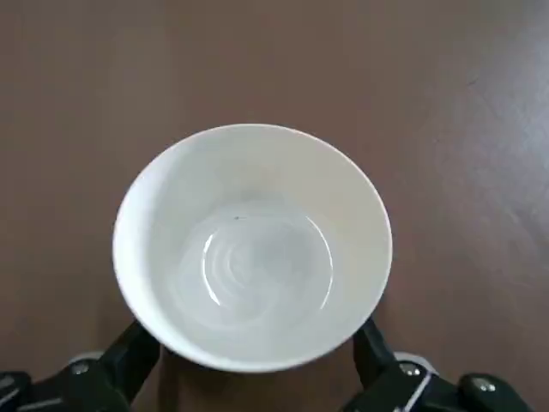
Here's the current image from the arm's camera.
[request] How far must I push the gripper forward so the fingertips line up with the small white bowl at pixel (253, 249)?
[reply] 3.5cm
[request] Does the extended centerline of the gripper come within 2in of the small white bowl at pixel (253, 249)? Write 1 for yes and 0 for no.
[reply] 1
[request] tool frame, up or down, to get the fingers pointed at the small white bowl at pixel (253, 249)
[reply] up
